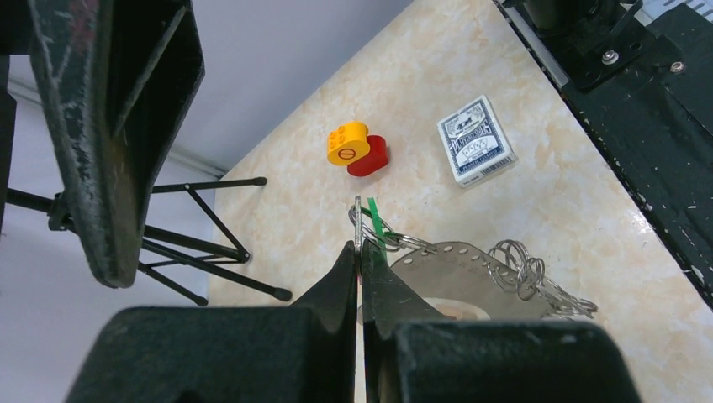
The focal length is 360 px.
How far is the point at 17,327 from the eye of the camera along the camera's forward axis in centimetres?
53.2

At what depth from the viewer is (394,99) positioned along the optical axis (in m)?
0.548

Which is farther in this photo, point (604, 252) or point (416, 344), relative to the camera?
point (604, 252)

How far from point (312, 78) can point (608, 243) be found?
2.052 ft

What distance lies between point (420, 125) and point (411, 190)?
0.310ft

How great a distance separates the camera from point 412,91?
0.527 metres

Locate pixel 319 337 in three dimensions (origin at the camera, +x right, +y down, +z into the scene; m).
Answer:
(-0.004, 0.014, 0.037)

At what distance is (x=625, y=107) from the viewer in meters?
0.324

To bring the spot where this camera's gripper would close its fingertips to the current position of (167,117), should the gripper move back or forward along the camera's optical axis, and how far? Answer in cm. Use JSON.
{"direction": "back", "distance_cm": 3.9}

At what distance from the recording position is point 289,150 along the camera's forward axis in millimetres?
707

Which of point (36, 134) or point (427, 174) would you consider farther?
point (36, 134)

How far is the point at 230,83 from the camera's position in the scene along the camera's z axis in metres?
0.746

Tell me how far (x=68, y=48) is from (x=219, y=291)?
710 mm

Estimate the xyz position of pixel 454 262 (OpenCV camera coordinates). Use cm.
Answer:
(9.9, 6.6, 39.1)

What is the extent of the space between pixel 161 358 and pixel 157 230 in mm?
595

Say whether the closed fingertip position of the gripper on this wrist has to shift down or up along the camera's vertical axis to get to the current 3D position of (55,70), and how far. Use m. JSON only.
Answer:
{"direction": "up", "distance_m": 0.045}

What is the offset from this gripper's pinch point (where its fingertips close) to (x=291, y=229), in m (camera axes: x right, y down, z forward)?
(-0.120, 0.028, 0.466)

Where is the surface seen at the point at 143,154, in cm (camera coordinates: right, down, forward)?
(-6.3, -1.4, 10.3)

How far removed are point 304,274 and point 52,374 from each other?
40.1cm

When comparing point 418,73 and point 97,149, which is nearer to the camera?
point 97,149

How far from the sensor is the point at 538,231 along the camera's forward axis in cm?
34.2

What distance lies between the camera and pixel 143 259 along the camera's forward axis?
0.650 meters

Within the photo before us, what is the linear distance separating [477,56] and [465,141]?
135 millimetres

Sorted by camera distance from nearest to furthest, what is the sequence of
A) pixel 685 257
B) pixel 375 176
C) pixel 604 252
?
pixel 685 257 < pixel 604 252 < pixel 375 176

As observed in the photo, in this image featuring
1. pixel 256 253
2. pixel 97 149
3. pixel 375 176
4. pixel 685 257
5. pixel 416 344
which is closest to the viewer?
pixel 416 344

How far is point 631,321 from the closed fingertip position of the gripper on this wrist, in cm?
25.0

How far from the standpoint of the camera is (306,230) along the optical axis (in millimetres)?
584
